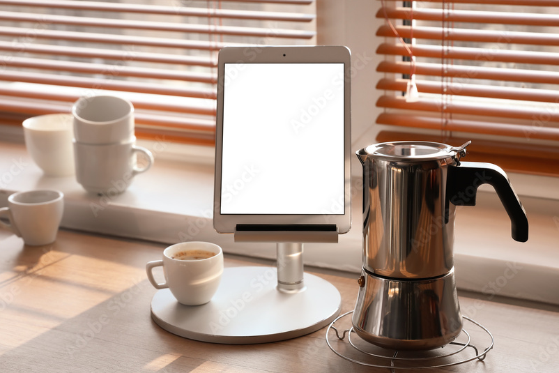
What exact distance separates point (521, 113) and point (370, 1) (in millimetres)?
366

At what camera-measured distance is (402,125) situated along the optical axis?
57.3 inches

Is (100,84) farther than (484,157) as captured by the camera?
Yes

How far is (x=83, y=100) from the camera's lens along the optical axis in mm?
1523

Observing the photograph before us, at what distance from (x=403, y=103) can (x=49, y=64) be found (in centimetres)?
93

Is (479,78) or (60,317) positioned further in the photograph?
(479,78)

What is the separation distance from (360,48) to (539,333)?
2.31 ft

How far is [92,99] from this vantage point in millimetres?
1531

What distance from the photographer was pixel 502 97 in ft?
4.41

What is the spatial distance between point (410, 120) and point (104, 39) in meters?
0.78

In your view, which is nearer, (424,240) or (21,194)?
(424,240)

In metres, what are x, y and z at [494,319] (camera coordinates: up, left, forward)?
(-0.20, -0.32, 1.04)

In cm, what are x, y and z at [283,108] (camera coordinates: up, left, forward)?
(12, -1, 108)

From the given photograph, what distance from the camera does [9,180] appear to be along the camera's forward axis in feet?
5.12

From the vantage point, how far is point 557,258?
113 cm

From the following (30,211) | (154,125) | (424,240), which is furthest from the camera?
(154,125)

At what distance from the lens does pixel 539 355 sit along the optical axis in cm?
94

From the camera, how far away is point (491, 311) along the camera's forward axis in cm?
107

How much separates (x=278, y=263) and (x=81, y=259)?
39cm

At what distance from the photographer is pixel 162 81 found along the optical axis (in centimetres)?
179

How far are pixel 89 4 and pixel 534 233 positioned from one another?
3.82ft

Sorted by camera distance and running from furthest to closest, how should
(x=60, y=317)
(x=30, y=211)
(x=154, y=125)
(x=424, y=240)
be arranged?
(x=154, y=125)
(x=30, y=211)
(x=60, y=317)
(x=424, y=240)

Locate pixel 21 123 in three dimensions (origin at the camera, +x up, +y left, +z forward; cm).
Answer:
(17, 68, 188)
